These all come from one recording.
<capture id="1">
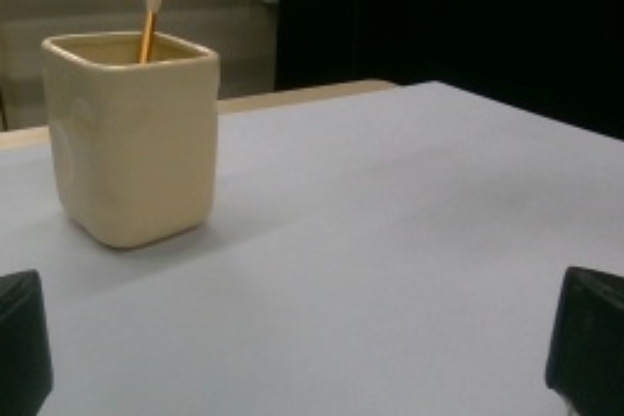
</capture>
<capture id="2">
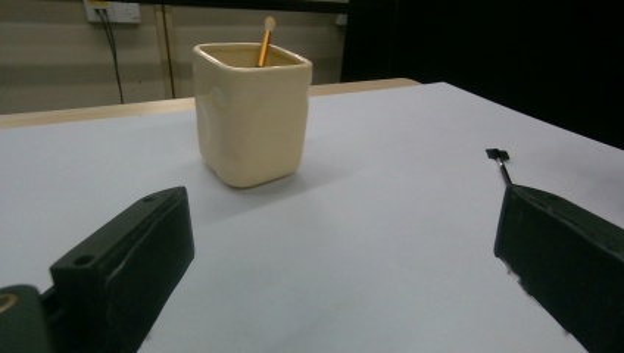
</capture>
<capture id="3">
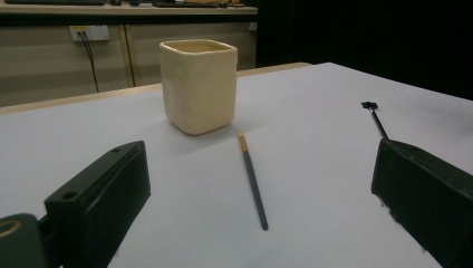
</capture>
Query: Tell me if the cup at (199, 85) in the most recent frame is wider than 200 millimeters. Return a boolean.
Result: false
